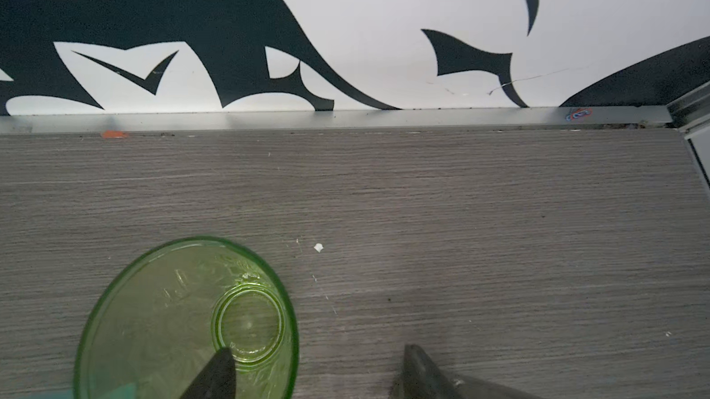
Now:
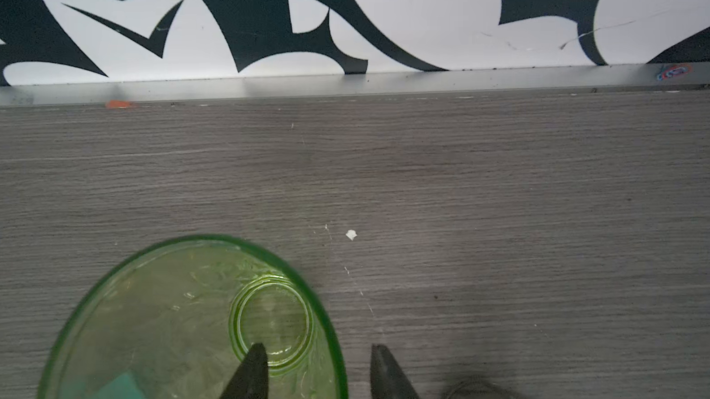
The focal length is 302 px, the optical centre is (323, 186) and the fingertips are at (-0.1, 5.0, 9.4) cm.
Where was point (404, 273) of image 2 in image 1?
[363, 279]
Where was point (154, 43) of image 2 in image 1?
[149, 83]
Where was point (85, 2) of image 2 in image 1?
[92, 50]
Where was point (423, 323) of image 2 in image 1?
[378, 322]
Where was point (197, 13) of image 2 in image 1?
[188, 61]
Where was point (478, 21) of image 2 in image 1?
[420, 73]
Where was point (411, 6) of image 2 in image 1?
[367, 60]
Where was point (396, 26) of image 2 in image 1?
[356, 74]
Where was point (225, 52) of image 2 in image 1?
[212, 91]
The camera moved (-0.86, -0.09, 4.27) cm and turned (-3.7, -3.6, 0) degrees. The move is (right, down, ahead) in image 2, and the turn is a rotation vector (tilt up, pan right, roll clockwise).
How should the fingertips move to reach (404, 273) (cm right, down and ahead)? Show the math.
In image 1: (363, 279)
Lens distortion: small
With the camera's turn undone = (363, 279) rotated by (3.7, 3.6, 0) degrees = (382, 259)
Shift in x = 382 − 404 = -22 px
Pixels from centre = 382 − 323 = 59 px
Depth = (focal length × move right − pixels from centre × move ahead) ÷ shift = (302 × (-0.86) − 59 × 4.27) ÷ (-22) = (-259.72 − 251.93) ÷ (-22) = -511.65 ÷ (-22) = 23.3 cm
Right of the camera ≈ 6.3 cm
Down from the camera ≈ 6.3 cm
From the fingertips = (right, down, depth) − fingertips = (6.3, 6.3, 23.3) − (-0.1, 5.0, 9.4) = (6.4, 1.3, 13.9) cm
Between the fingers? no
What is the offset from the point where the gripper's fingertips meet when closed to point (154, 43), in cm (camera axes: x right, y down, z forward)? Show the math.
In image 1: (149, 83)
Lens distortion: small, but non-square pixels can throw off triangulation
Depth by eye ≈ 24.7 cm
Right of the camera ≈ -13.8 cm
Down from the camera ≈ -11.1 cm
From the fingertips = (right, down, depth) − fingertips = (-13.8, -11.1, 24.7) − (-0.1, 5.0, 9.4) = (-13.7, -16.1, 15.3) cm
Between the fingers? no
